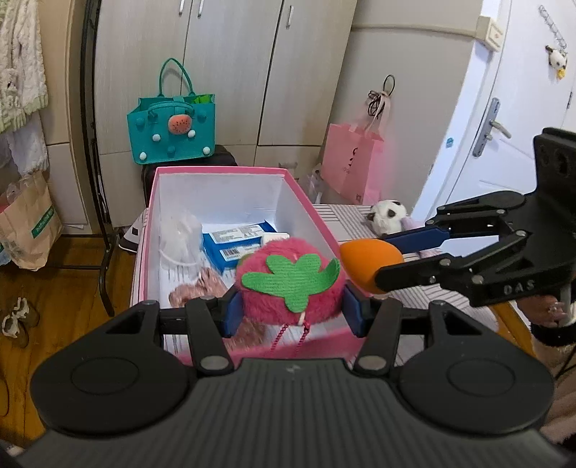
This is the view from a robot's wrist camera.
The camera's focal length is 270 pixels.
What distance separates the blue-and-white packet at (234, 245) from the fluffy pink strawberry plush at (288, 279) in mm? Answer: 264
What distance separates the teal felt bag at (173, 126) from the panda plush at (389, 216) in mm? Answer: 677
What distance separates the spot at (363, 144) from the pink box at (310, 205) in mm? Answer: 661
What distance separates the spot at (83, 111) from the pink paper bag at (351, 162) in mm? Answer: 961
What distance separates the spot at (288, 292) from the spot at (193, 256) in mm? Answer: 236
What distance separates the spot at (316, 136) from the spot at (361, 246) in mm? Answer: 1168
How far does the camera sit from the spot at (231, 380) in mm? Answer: 50
